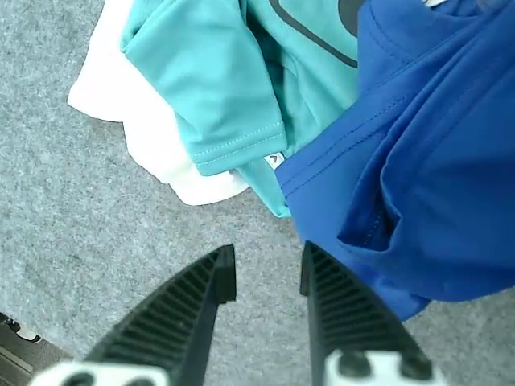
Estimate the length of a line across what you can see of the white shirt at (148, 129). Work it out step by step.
True size ≈ 13.9 cm
Edges: (90, 37), (196, 205)
Size in pixels = √((196 − 90)² + (205 − 37)²) = 199 px
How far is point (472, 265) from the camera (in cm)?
17.1
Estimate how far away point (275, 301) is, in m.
0.249
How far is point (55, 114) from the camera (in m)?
0.272
